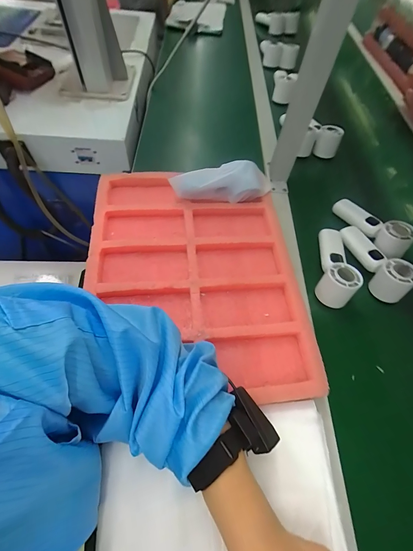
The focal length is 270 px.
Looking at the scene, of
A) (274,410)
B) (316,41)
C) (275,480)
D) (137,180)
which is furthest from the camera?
(137,180)

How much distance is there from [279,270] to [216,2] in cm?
127.2

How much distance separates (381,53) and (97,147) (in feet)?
3.457

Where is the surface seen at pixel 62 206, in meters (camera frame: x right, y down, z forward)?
(-0.410, -0.197, 0.761)

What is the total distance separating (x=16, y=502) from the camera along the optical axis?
16.0 centimetres

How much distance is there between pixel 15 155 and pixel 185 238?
1.541ft

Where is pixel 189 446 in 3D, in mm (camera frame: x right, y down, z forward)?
(-15, 157, 244)

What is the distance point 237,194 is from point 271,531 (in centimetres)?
46.6

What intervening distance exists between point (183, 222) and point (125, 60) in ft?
2.191

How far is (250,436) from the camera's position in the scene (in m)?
0.284

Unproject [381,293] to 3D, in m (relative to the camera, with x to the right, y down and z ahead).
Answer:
(0.299, 0.032, 0.457)

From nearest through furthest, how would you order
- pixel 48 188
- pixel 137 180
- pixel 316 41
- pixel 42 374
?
pixel 42 374 → pixel 316 41 → pixel 137 180 → pixel 48 188

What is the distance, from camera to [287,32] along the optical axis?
3.425 ft

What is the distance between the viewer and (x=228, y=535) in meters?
0.233

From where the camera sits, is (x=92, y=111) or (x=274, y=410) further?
(x=92, y=111)

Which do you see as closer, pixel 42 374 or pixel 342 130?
pixel 42 374

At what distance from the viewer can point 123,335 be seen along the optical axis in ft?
0.798

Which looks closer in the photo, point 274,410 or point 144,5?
point 274,410

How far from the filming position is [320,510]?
29.5 cm

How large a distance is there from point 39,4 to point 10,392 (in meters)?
1.136

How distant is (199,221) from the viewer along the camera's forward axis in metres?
0.493

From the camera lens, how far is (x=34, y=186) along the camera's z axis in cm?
68.2

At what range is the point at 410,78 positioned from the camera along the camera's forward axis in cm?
77.6
